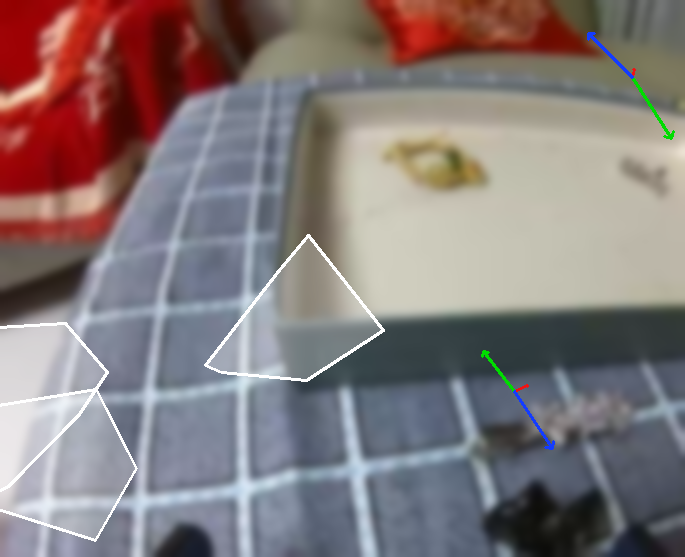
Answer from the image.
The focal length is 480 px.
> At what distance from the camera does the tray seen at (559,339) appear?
0.15 m
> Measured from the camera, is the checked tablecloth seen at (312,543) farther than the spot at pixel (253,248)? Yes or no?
no
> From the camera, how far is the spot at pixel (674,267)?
0.20 m
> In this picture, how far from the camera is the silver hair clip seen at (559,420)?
0.14 m
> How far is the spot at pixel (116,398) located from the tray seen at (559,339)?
0.17 m
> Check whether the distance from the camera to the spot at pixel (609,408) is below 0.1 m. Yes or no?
no
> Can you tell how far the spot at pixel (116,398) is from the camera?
0.17 m
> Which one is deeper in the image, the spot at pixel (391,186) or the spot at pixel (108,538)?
the spot at pixel (391,186)
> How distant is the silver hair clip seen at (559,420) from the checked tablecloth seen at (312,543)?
0.09 m
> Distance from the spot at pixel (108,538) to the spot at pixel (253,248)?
0.14 m
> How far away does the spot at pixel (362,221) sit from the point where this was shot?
0.23 m
